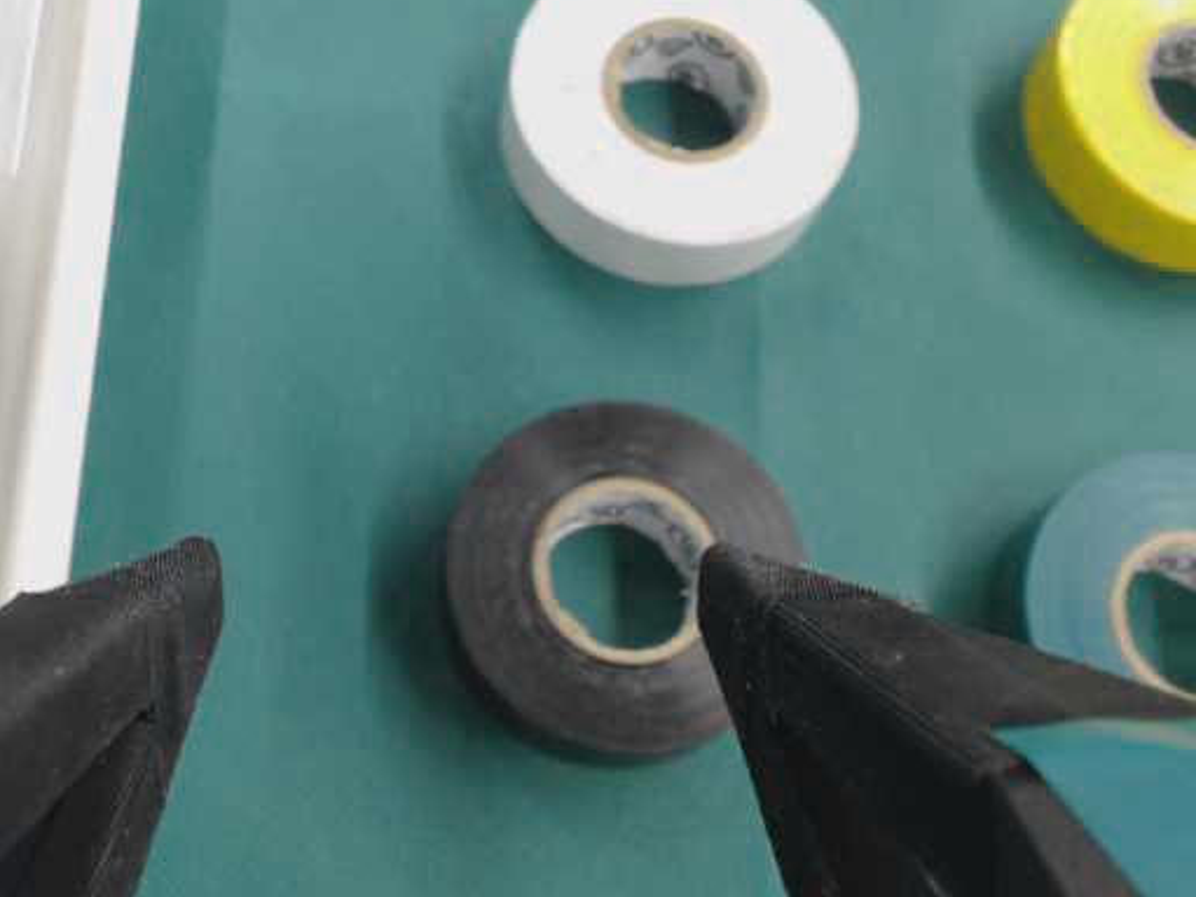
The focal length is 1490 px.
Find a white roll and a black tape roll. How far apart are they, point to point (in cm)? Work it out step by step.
White roll: at (663, 214), depth ≈ 30.8 cm
Black tape roll: at (651, 471), depth ≈ 28.8 cm
Offset in the image plane ≈ 5.4 cm
Depth offset = 30.8 − 28.8 = 2.0 cm
Total distance = √(offset in the image plane² + depth offset²) = √(5.4² + 2.0²) = 5.8 cm
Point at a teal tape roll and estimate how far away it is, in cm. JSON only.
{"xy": [1126, 523], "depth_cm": 29.6}
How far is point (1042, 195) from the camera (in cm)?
34.0
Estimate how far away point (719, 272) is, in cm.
31.8
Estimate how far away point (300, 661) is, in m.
0.288
